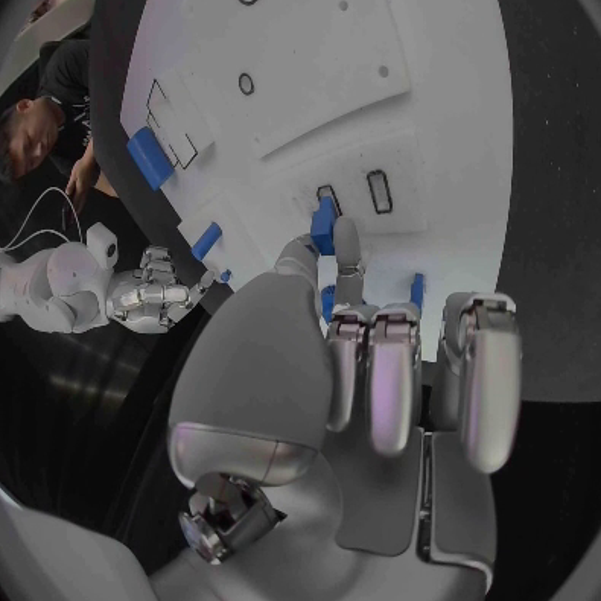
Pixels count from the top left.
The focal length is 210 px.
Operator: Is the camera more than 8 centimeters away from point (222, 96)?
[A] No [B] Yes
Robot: [B]
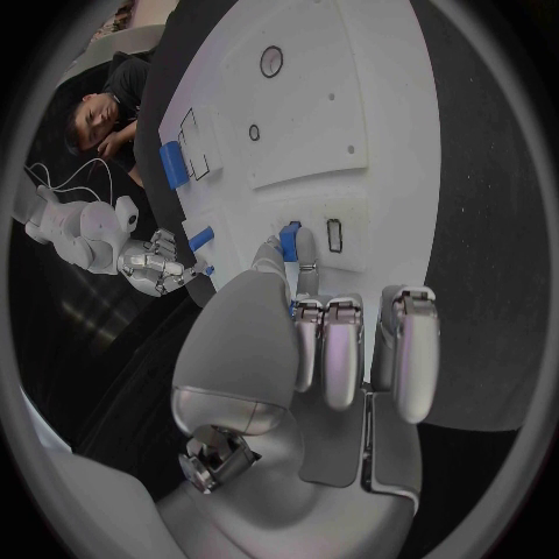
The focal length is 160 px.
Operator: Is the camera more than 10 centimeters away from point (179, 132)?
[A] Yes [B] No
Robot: [A]
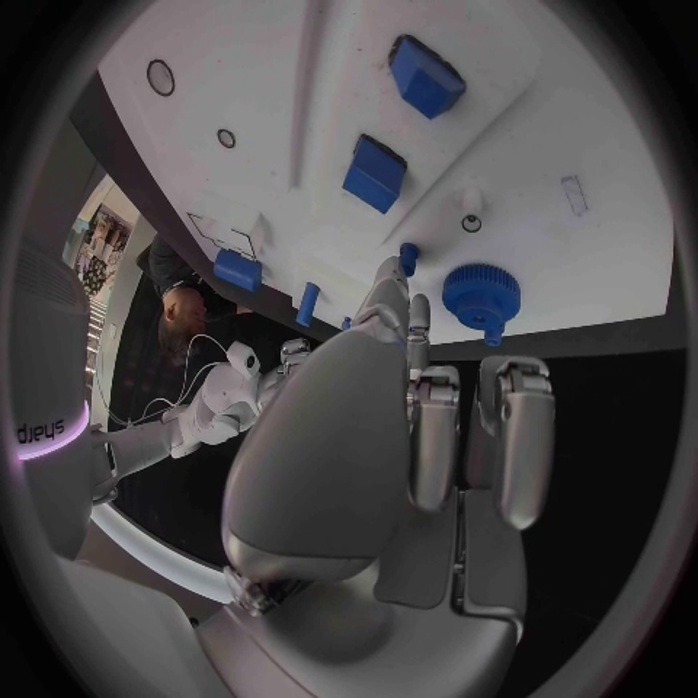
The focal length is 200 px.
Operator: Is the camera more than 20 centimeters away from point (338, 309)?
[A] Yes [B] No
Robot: [A]
